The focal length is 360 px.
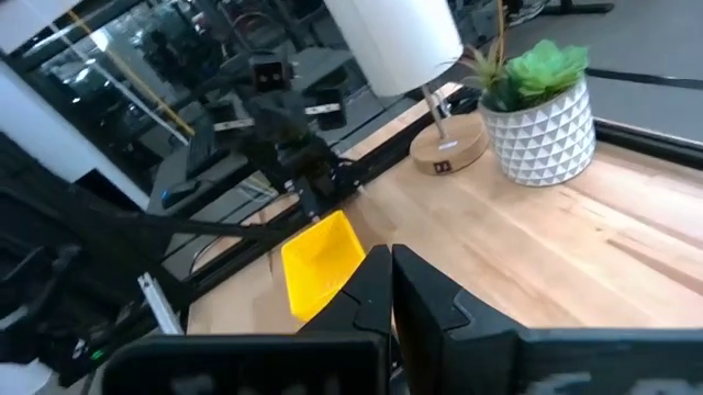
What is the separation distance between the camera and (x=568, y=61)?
43.5 centimetres

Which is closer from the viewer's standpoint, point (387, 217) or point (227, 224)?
point (387, 217)

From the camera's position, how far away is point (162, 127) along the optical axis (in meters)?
3.428

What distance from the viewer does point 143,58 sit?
3203 millimetres

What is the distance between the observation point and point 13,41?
9.457ft

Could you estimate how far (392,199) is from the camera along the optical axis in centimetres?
65.9

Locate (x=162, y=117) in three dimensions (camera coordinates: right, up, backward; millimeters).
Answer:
(-1883, 775, -3408)

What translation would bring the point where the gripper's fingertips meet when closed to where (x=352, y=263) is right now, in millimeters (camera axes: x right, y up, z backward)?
(-19, -84, -448)

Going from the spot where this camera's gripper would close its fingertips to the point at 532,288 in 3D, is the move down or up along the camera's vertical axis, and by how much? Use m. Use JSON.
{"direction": "down", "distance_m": 0.083}

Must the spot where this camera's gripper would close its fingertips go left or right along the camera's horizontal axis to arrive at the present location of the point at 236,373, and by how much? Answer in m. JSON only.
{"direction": "left", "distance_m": 0.023}

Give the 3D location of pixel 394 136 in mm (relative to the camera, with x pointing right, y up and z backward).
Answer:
(84, 138, -799)

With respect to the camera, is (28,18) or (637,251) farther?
(28,18)

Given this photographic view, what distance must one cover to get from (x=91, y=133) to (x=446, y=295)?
12.755 ft

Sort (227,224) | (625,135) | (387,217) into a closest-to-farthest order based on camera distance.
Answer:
1. (625,135)
2. (387,217)
3. (227,224)

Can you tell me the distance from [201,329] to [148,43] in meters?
3.417

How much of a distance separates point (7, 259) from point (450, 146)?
276.8cm

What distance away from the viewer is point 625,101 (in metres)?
1.921

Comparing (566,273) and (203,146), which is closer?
(566,273)

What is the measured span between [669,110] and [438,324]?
2295 millimetres

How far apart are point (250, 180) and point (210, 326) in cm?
51.7

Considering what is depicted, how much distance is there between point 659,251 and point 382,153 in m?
0.505

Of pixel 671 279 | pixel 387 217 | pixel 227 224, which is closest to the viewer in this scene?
pixel 671 279

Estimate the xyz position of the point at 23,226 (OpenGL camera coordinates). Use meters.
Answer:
(-2.097, -0.177, -2.213)

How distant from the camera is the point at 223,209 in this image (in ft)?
3.312

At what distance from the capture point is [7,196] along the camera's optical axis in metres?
2.181

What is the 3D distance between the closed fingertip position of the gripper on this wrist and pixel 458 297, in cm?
4.0

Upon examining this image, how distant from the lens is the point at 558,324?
36.0 centimetres
